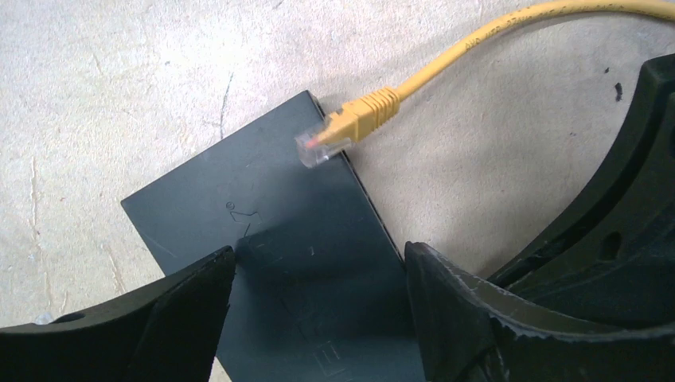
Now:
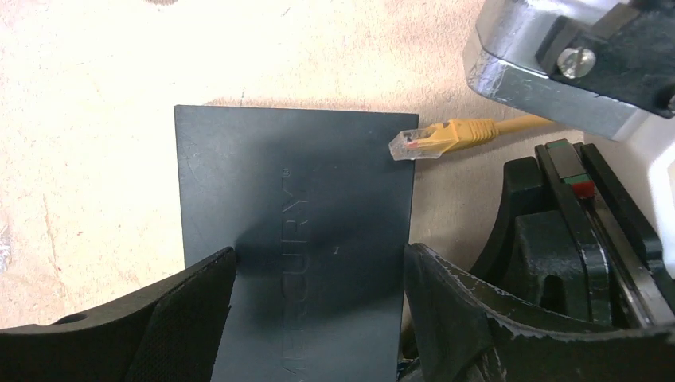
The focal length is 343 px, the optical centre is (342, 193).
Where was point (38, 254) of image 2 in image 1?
[20, 216]
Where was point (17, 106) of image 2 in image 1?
[24, 74]
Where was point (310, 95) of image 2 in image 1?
[291, 86]
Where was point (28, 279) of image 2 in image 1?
[7, 240]
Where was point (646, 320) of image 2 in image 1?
moved
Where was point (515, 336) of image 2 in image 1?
on the gripper
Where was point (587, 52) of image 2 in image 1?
moved
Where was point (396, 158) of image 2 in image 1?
moved
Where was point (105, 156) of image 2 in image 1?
[96, 127]
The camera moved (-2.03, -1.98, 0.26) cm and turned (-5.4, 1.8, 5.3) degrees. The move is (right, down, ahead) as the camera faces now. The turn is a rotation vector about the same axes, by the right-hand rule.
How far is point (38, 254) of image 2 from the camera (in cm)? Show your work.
Same point in image 1: (20, 216)
Lens distortion: small
Without the rotation = (20, 216) rotated by (5.4, -1.8, -5.3) degrees = (3, 215)
Shift in y = 215 - 254 = -39 px
Pixels from centre = 215 - 193 = 22 px
Depth = (focal length * move down - pixels from centre * move ahead) / shift = (343 * (-1.98) - 22 * 0.26) / (-39) = (-679.14 - 5.72) / (-39) = -684.86 / (-39) = 17.6 cm
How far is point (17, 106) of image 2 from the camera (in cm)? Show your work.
Same point in image 1: (24, 74)
Lens distortion: small
Without the rotation = (24, 74) rotated by (5.4, -1.8, -5.3) degrees = (-20, 65)
Shift in y = 65 - 106 = -41 px
Pixels from centre = 65 - 193 = -128 px
Depth = (focal length * move down - pixels from centre * move ahead) / shift = (343 * (-1.98) - (-128) * 0.26) / (-41) = (-679.14 - (-33.28)) / (-41) = -645.86 / (-41) = 15.8 cm
